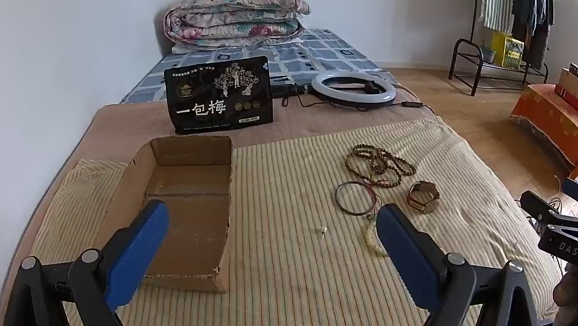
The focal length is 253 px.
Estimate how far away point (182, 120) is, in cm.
54.3
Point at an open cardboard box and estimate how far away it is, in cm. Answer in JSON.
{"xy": [187, 196], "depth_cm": 38.9}
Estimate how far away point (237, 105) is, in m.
0.556
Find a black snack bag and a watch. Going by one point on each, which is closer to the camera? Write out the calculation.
Black snack bag: pixel (218, 96), depth: about 54.9 cm
Watch: pixel (423, 196), depth: about 36.6 cm
Depths: 36.6 < 54.9
Answer: watch
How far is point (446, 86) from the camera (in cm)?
158.5
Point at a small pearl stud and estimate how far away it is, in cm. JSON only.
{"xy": [322, 230], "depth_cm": 33.1}
